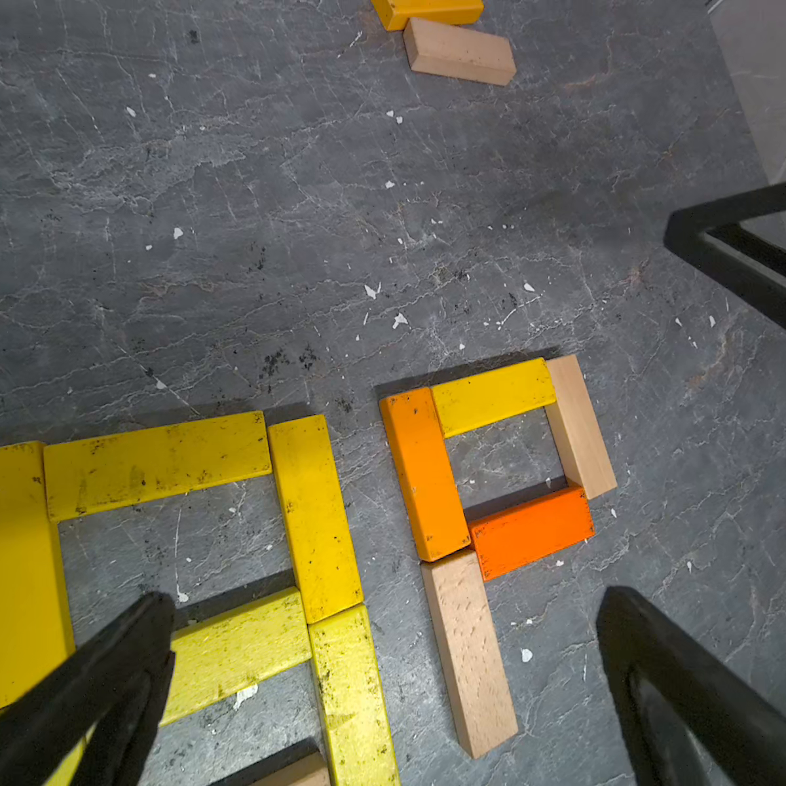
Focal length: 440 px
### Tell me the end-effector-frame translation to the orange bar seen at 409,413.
0.013 meters to the right; 0.043 meters down; 0.152 meters forward

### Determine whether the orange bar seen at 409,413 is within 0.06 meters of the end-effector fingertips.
nope

